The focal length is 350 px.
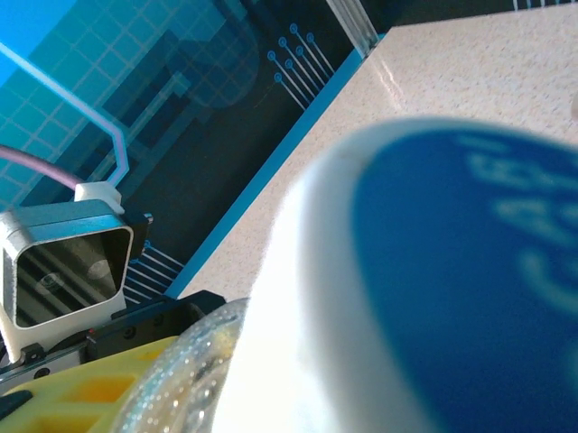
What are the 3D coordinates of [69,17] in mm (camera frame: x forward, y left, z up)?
(521, 328, 302)

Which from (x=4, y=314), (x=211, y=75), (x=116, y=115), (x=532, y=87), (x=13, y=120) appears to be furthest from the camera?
(x=211, y=75)

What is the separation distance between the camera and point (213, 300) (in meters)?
0.20

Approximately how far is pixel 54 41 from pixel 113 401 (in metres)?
0.63

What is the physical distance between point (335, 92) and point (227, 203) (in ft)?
1.07

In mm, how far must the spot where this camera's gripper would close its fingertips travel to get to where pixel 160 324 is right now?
111

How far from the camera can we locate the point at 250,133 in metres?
0.73

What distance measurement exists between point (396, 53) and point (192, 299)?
650 millimetres

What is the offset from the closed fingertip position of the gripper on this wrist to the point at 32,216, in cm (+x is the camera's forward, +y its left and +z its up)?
(3.8, 9.8, 3.6)

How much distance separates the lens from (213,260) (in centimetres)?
67.3

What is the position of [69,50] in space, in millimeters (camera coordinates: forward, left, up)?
(533, 336, 259)

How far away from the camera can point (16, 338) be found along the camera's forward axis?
0.14 meters

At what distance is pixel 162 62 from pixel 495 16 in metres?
0.55

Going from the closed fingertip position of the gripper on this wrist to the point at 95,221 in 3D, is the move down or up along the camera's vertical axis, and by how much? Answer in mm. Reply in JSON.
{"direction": "up", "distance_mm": 34}

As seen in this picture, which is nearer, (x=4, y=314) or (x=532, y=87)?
(x=4, y=314)

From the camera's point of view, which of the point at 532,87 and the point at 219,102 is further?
the point at 219,102

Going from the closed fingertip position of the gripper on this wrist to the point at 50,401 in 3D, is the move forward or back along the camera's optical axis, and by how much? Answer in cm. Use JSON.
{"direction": "back", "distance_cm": 3.4}

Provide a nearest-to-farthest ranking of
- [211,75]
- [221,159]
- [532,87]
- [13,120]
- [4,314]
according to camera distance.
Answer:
[4,314] < [532,87] < [13,120] < [211,75] < [221,159]

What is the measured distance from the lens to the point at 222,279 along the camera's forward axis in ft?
2.04

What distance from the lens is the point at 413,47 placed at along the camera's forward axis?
0.65 metres

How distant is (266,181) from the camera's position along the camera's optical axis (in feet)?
2.35

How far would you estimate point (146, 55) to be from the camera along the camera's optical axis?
58.8 centimetres

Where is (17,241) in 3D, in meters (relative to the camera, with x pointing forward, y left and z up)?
(0.124, 0.096, -0.007)

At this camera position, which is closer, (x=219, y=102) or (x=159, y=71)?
(x=159, y=71)

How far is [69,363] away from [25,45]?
54.9 centimetres

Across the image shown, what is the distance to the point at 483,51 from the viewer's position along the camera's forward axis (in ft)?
1.74

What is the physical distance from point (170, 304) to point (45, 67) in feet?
1.73
